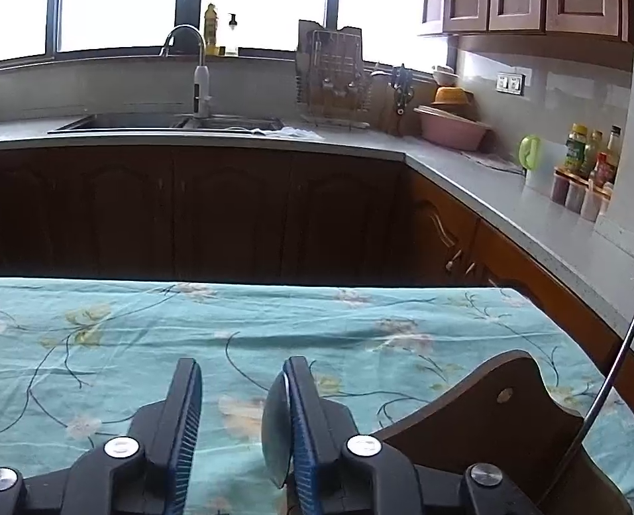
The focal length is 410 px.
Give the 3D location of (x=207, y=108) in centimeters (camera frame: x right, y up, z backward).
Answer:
(-40.7, 58.4, -151.1)

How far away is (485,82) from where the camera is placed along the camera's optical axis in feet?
5.462

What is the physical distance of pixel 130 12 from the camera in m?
1.403

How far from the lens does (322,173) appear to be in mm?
1270

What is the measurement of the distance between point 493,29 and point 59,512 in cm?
162.7

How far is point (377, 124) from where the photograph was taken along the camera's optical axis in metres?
1.725

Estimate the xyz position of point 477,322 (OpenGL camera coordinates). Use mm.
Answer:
(208, -80, -501)

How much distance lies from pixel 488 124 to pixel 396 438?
1.809m

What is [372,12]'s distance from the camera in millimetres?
1636

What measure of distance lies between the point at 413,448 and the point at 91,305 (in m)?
0.412

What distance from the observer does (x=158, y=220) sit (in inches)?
48.59

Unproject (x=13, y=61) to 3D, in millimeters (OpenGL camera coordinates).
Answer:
(-1293, 903, -1335)

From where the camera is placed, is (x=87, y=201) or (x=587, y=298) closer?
(x=587, y=298)

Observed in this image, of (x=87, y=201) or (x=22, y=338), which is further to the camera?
(x=87, y=201)

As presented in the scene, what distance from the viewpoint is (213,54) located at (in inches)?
58.81

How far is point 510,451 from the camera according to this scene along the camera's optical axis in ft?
0.570

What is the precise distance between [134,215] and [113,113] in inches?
23.87

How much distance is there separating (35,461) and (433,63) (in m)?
2.031

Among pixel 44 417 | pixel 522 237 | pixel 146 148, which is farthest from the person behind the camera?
pixel 146 148

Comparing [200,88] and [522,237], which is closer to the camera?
[522,237]

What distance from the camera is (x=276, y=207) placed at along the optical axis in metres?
1.283

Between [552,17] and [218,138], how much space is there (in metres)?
1.105

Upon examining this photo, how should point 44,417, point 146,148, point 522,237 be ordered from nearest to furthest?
point 44,417 → point 522,237 → point 146,148
